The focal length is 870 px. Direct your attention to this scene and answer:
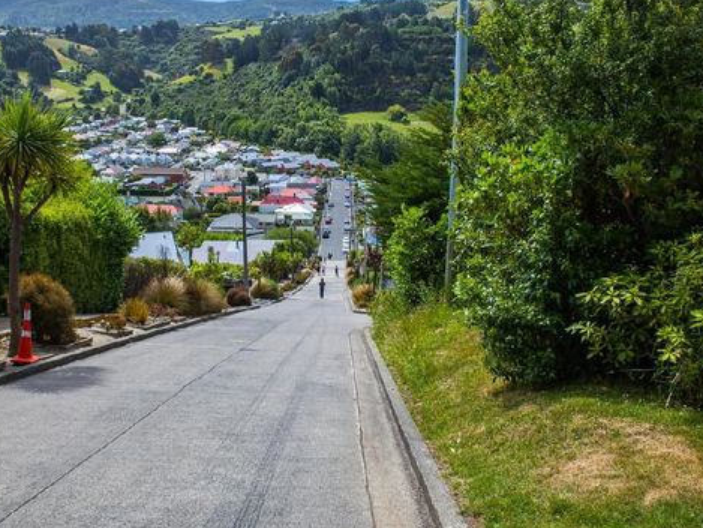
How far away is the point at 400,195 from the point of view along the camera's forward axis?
24835mm

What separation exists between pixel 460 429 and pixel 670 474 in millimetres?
2799

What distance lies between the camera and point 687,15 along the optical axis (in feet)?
29.6

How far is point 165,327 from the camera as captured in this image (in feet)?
72.9

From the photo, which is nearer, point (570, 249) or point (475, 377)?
point (570, 249)

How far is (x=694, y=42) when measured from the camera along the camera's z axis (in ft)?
29.4

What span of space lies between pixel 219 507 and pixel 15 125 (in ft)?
26.9

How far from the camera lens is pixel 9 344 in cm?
1279

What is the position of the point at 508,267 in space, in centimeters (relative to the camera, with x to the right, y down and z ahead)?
(164, 4, 915)

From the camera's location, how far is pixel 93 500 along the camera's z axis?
19.9ft

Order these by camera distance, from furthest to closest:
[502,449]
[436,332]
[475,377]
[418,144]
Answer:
[418,144] → [436,332] → [475,377] → [502,449]

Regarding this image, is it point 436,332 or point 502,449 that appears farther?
point 436,332

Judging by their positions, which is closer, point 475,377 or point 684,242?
point 684,242

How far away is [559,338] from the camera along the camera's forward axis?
8573 millimetres

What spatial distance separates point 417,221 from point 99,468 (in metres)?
15.7

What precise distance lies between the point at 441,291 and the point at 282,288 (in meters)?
49.9

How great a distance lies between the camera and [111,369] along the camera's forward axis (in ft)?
43.1

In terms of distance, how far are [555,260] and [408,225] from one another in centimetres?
1327

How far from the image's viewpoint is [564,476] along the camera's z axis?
20.5 ft

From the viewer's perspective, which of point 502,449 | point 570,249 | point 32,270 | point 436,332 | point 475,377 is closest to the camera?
point 502,449

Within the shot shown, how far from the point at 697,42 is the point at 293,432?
5.69 meters

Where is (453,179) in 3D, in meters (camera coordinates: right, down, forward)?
(1.93, -1.61, 16.65)

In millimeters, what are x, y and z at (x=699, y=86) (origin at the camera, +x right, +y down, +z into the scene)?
(3566, -1826, 9139)
